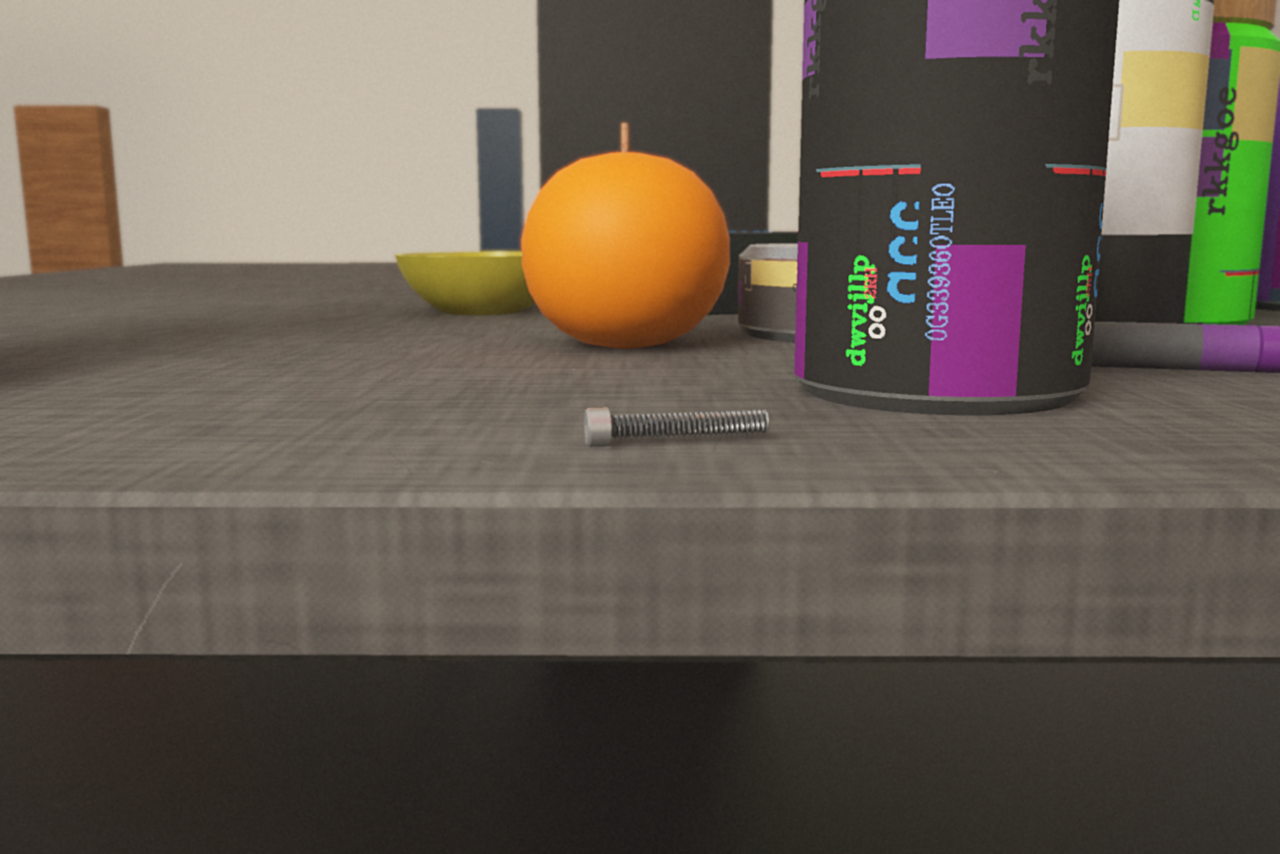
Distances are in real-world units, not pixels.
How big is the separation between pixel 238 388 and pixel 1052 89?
0.712ft

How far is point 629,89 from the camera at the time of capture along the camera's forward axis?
6.532 feet

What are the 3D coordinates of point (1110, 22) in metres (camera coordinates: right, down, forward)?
(0.106, -0.091, 0.243)

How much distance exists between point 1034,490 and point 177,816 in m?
1.649

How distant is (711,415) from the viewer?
0.219 m

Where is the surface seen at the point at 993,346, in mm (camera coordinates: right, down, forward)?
(80, -18, 244)

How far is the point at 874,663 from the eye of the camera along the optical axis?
2.085m

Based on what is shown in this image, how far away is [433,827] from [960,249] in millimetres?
1464

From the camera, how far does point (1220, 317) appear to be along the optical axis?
1.367 ft

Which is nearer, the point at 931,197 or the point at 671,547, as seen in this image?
the point at 671,547

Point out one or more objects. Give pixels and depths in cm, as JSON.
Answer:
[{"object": "bolt", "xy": [669, 424], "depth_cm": 21.7}]

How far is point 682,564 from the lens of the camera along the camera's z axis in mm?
180

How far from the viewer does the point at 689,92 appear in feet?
6.532

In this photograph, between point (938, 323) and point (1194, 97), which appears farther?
point (1194, 97)

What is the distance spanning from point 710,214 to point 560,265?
5.3 cm

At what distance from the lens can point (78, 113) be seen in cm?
268.7

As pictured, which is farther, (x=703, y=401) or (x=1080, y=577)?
(x=703, y=401)

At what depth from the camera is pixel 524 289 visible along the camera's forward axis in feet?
1.675
